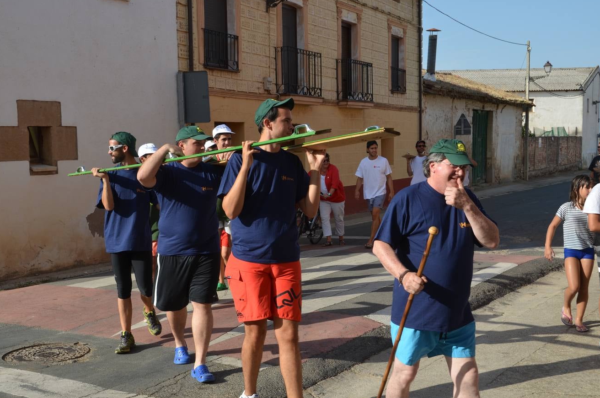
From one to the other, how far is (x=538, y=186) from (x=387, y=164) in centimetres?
1796

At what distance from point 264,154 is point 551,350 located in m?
3.19

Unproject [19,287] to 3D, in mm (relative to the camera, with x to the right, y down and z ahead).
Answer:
(-3825, 1206, 8914)

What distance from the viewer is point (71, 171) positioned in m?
10.5

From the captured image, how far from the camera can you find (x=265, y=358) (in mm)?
5173

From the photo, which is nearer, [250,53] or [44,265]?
[44,265]

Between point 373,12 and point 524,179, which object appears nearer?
point 373,12

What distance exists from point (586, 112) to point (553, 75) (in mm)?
4207

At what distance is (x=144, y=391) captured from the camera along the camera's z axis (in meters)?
4.55

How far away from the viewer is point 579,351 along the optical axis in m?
5.49

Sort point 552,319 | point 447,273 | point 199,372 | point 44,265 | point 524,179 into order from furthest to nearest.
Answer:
point 524,179 > point 44,265 > point 552,319 > point 199,372 > point 447,273

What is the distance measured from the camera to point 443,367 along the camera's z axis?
17.0 feet

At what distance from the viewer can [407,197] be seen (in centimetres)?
352

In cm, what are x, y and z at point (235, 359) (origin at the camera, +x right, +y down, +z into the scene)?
(-51, 128, 519)

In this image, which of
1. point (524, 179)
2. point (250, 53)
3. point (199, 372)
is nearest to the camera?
point (199, 372)

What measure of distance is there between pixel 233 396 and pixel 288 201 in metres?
1.43

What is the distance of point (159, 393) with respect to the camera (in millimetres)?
4510

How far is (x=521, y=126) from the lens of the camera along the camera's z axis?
3162 centimetres

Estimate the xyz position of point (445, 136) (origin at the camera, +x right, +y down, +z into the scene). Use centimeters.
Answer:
(536, -232, 2414)

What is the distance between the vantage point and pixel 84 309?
7163mm

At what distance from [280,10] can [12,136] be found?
24.7ft

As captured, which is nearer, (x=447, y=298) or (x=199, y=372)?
(x=447, y=298)

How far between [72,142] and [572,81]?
43262mm
